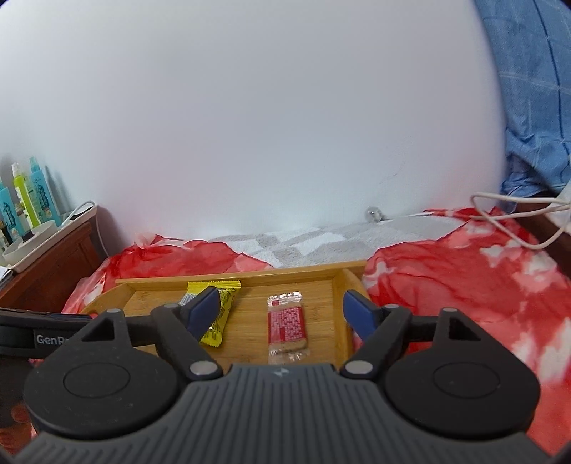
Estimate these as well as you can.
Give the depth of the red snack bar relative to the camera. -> Around 9.9in.
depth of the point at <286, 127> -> Around 18.0in.
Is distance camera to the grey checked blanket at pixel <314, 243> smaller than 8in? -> No.
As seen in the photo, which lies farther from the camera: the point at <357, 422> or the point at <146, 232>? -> The point at <146, 232>.
